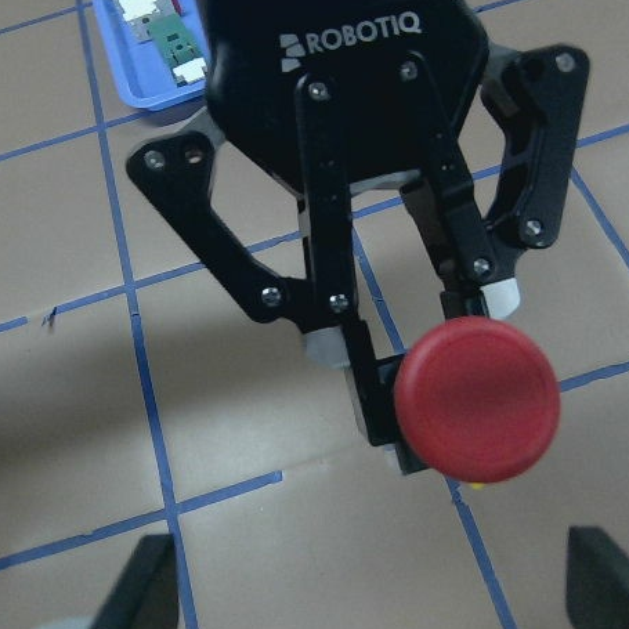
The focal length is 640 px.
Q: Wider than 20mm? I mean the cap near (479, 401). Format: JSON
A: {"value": true}
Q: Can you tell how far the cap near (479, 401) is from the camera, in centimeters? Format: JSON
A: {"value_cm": 15.6}
